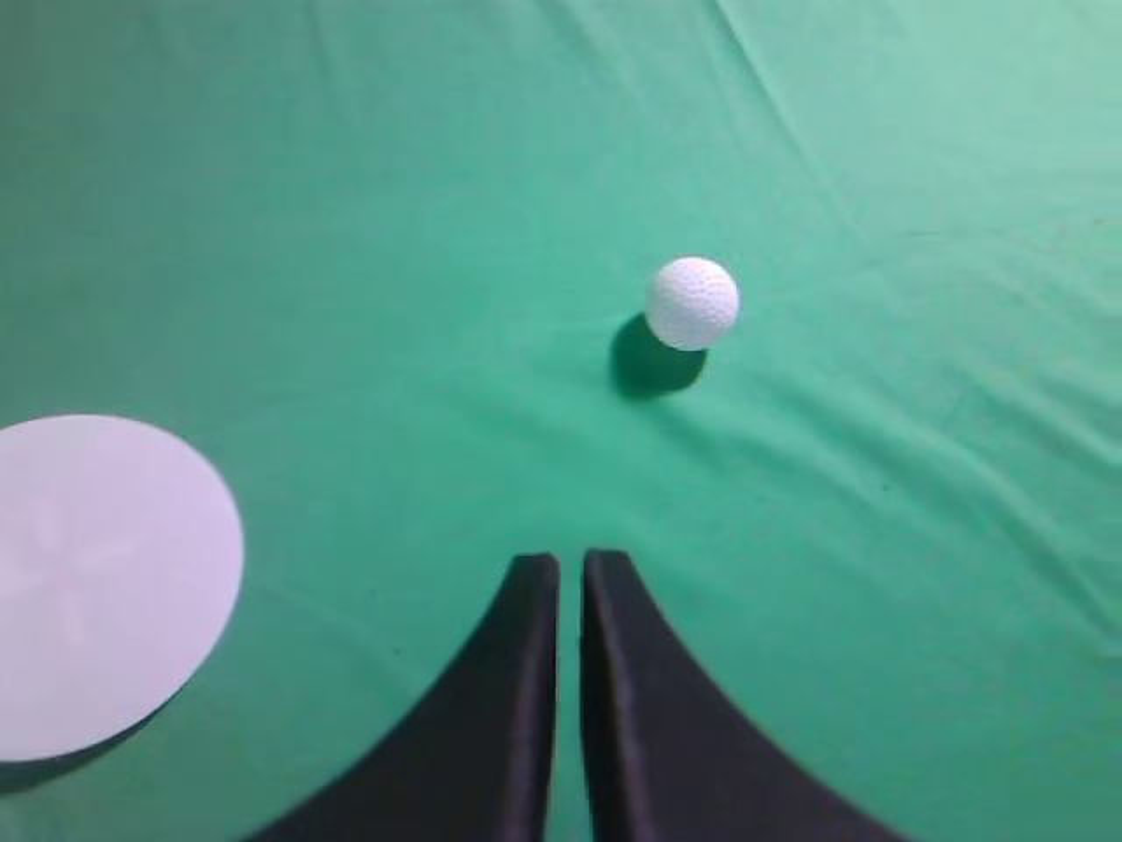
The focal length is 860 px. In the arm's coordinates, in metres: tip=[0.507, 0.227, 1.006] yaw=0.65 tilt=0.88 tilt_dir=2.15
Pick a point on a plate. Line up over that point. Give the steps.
Plate: at (97, 579)
Spot straight below the gripper: (513, 773)
Offset right in the picture ≈ -0.149 m
Offset up in the picture ≈ 0.059 m
Picture right, in the arm's axes = (cos(yaw), sin(yaw)) = (cos(0.65), sin(0.65)) = (0.796, 0.605)
Picture up, in the arm's axes = (-sin(yaw), cos(yaw)) = (-0.605, 0.796)
Move = offset right × picture right + offset up × picture up = -0.149 × (0.796, 0.605) + 0.059 × (-0.605, 0.796) = (-0.154, -0.043) m
Goal = tip + move = (0.507, 0.227) + (-0.154, -0.043) = (0.353, 0.184) m
Length of the move = √((-0.154)² + (-0.043)²) = 0.160 m
Lined up before the move (within 0.02 m)? 0.160 ≥ 0.02, so no
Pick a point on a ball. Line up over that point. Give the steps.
Ball: at (693, 302)
Spot straight below the gripper: (513, 773)
Offset right in the picture ≈ 0.064 m
Offset up in the picture ≈ 0.171 m
Picture right, in the arm's axes = (cos(yaw), sin(yaw)) = (cos(0.65), sin(0.65)) = (0.796, 0.605)
Picture up, in the arm's axes = (-sin(yaw), cos(yaw)) = (-0.605, 0.796)
Move = offset right × picture right + offset up × picture up = 0.064 × (0.796, 0.605) + 0.171 × (-0.605, 0.796) = (-0.053, 0.175) m
Goal = tip + move = (0.507, 0.227) + (-0.053, 0.175) = (0.454, 0.402) m
Length of the move = √((-0.053)² + 0.175²) = 0.183 m
Lined up before the move (within 0.02 m)? 0.183 ≥ 0.02, so no
